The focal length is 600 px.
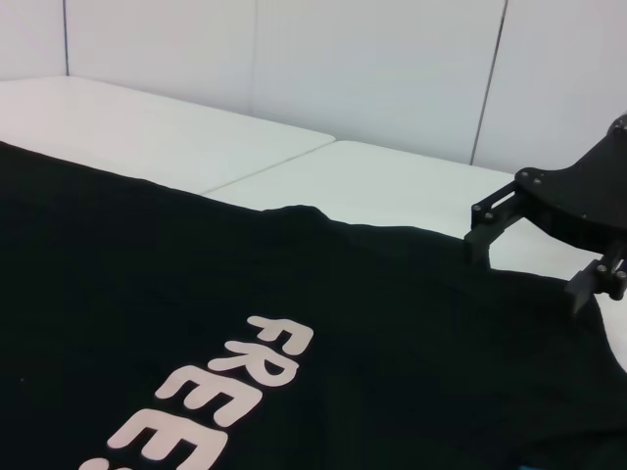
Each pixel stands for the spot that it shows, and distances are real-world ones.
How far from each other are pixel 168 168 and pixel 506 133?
453mm

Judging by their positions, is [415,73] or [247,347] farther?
[415,73]

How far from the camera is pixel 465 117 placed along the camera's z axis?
32.58 inches

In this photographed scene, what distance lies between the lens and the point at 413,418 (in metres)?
0.319

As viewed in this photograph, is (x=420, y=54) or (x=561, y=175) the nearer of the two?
(x=561, y=175)

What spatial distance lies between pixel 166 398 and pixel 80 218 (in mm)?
257

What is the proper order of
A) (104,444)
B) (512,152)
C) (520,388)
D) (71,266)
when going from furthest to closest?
(512,152), (71,266), (520,388), (104,444)

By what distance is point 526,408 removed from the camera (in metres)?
0.335

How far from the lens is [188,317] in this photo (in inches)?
15.35

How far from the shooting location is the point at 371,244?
1.707ft

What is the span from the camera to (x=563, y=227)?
391mm

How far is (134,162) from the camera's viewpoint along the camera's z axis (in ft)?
2.251

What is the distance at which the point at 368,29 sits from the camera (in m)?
0.846

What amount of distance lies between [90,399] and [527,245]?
421 millimetres

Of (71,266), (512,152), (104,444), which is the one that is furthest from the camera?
(512,152)

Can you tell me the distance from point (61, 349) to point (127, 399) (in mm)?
64

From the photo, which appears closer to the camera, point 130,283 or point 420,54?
point 130,283

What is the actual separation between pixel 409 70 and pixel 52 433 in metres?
0.697

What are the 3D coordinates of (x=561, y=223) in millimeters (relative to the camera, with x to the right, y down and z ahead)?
(166, -10, 391)

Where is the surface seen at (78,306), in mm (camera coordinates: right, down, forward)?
(-148, 45, 390)

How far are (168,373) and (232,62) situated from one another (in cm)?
71.5

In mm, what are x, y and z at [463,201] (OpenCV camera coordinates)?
(178, -42, 678)

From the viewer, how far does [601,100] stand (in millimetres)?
749
